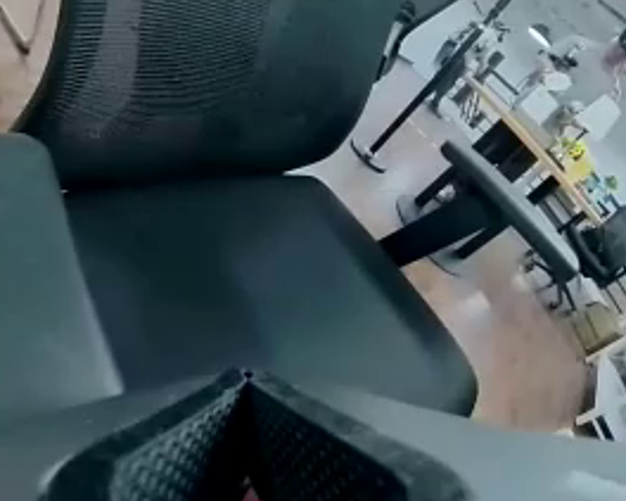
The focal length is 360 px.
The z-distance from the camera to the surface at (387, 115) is 2.65 m.
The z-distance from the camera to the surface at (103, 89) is 0.22 m.
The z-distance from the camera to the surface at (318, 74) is 0.39 m.
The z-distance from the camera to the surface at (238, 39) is 0.28 m.
